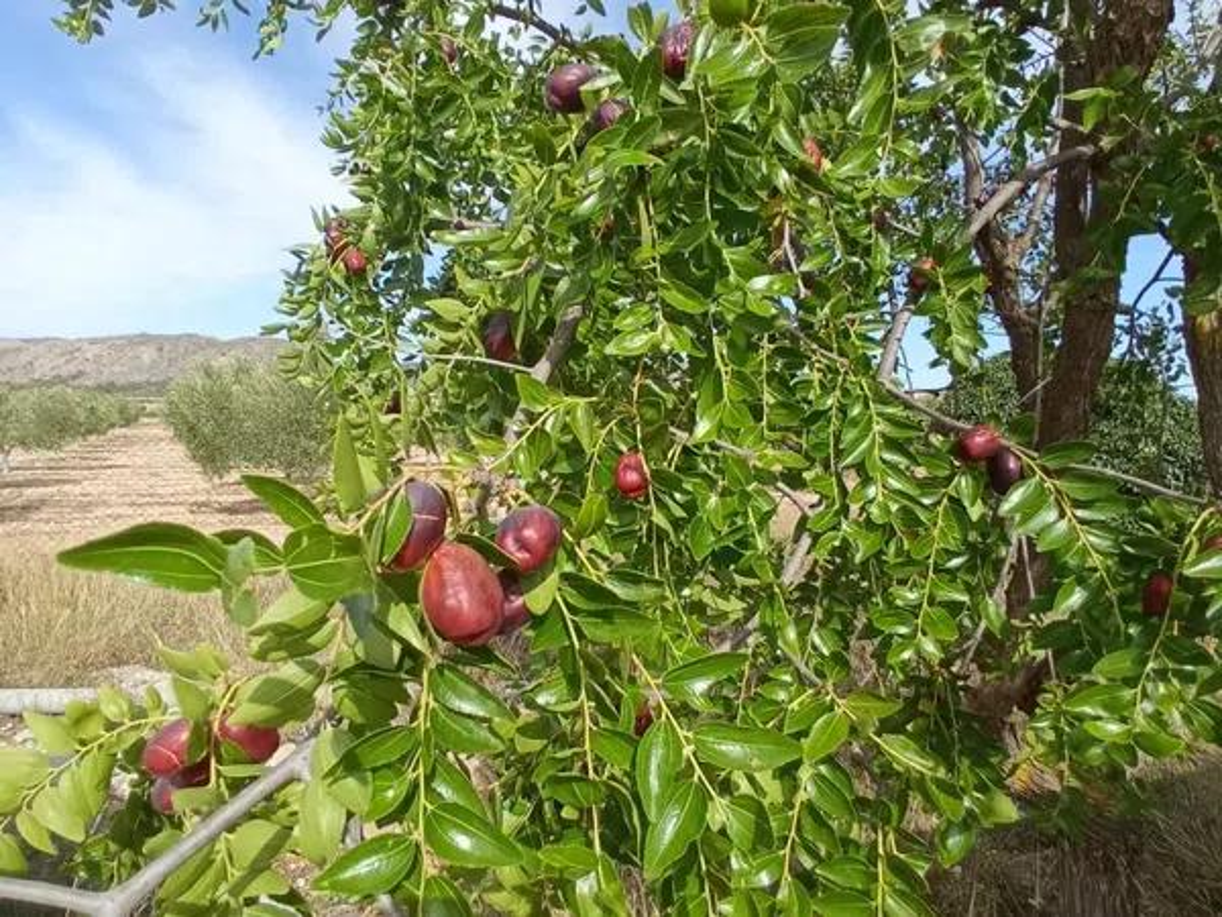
At its longest, the green leaf near (155, 557) measures roughly 4.9 centimetres.
For the ripe dark red fruit near (461, 596), the width is 2.8 centimetres.
The distance from the camera to the ripe dark red fruit near (461, 596) is 38.3 centimetres.
